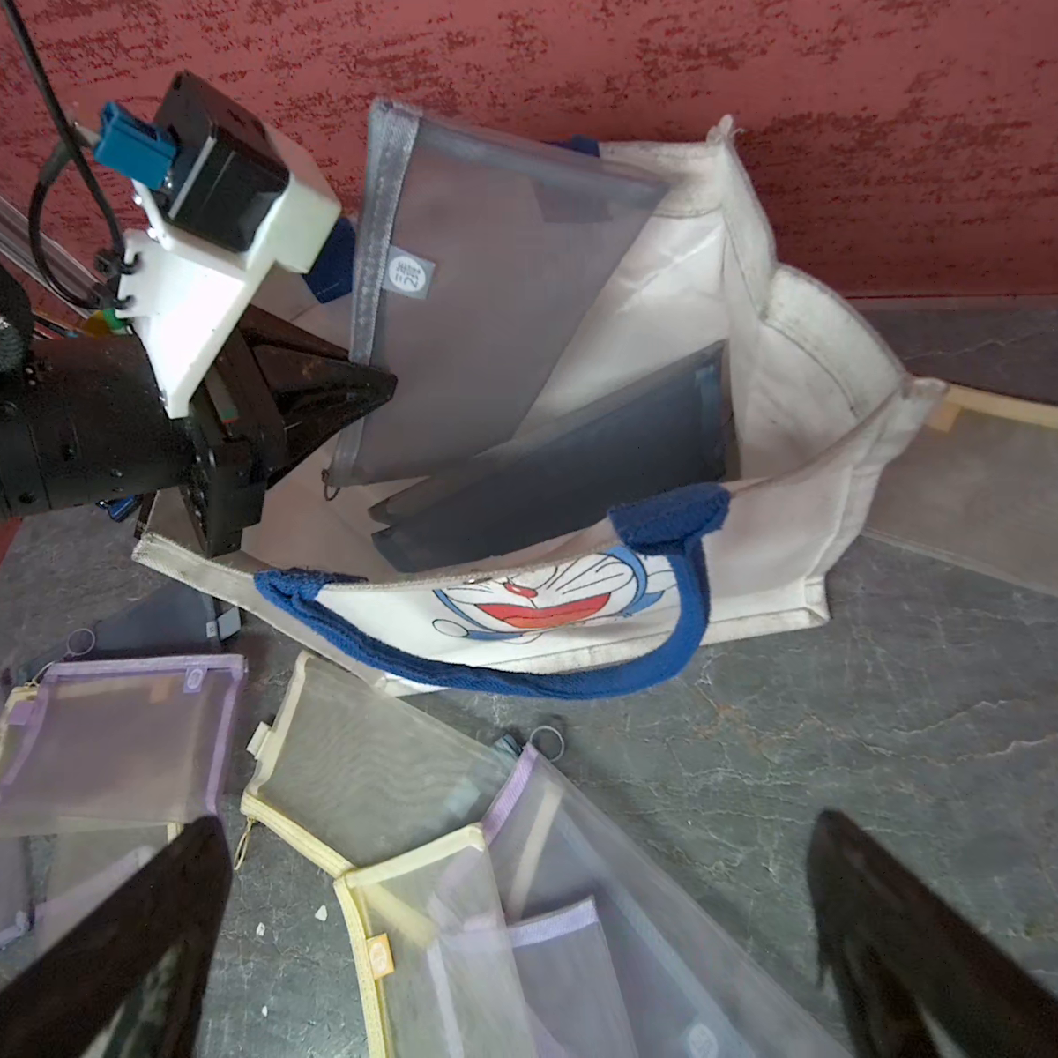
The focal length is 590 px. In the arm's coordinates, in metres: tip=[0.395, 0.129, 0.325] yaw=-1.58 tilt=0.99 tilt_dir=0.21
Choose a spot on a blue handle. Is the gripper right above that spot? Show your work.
Blue handle: at (569, 683)
Going straight down, the gripper lands at: (667, 858)
Gap right in the picture ≈ -0.040 m
Gap up in the picture ≈ 0.083 m
Picture right, in the arm's axes = (cos(yaw), sin(yaw)) = (cos(-1.58), sin(-1.58)) = (-0.009, -1.000)
Picture up, in the arm's axes = (-sin(yaw), cos(yaw)) = (1.000, -0.009)
Move = gap right · picture right + gap up · picture up = -0.040 · (-0.009, -1.000) + 0.083 · (1.000, -0.009) = (0.083, 0.039) m
New position = tip + move = (0.395, 0.129) + (0.083, 0.039) = (0.478, 0.168) m
Distance to move = √(0.083² + 0.039²) = 0.092 m
Lined up (within 0.02 m)? 0.092 ≥ 0.02, so no
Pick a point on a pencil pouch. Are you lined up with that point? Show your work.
Pencil pouch: at (477, 301)
Going straight down, the gripper lands at: (667, 858)
Gap right in the picture ≈ -0.043 m
Gap up in the picture ≈ 0.208 m
Picture right, in the arm's axes = (cos(yaw), sin(yaw)) = (cos(-1.58), sin(-1.58)) = (-0.009, -1.000)
Picture up, in the arm's axes = (-sin(yaw), cos(yaw)) = (1.000, -0.009)
Move = gap right · picture right + gap up · picture up = -0.043 · (-0.009, -1.000) + 0.208 · (1.000, -0.009) = (0.208, 0.041) m
New position = tip + move = (0.395, 0.129) + (0.208, 0.041) = (0.603, 0.170) m
Distance to move = √(0.208² + 0.041²) = 0.212 m
Lined up (within 0.02 m)? 0.212 ≥ 0.02, so no
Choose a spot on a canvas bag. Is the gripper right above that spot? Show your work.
Canvas bag: at (796, 366)
Going straight down, the gripper lands at: (667, 858)
Gap right in the picture ≈ 0.085 m
Gap up in the picture ≈ 0.162 m
Picture right, in the arm's axes = (cos(yaw), sin(yaw)) = (cos(-1.58), sin(-1.58)) = (-0.009, -1.000)
Picture up, in the arm's axes = (-sin(yaw), cos(yaw)) = (1.000, -0.009)
Move = gap right · picture right + gap up · picture up = 0.085 · (-0.009, -1.000) + 0.162 · (1.000, -0.009) = (0.161, -0.086) m
New position = tip + move = (0.395, 0.129) + (0.161, -0.086) = (0.556, 0.043) m
Distance to move = √(0.161² + (-0.086)²) = 0.183 m
Lined up (within 0.02 m)? 0.183 ≥ 0.02, so no
